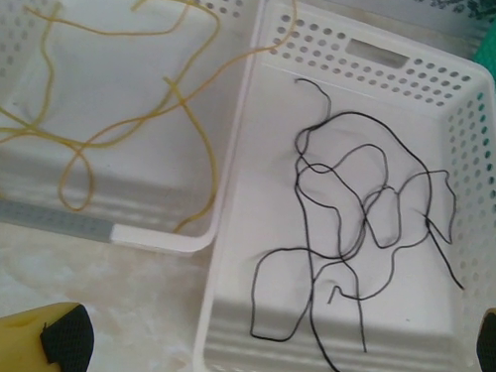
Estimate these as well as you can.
> Is the gripper currently to the right of the outer white basket located at (x=152, y=179), so that it must move left? Return JSON.
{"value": true}
> Question for the scene: gripper goes 4 inches ahead in its facing direction — is the outer white basket located at (x=152, y=179) still beyond it? Return JSON.
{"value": true}
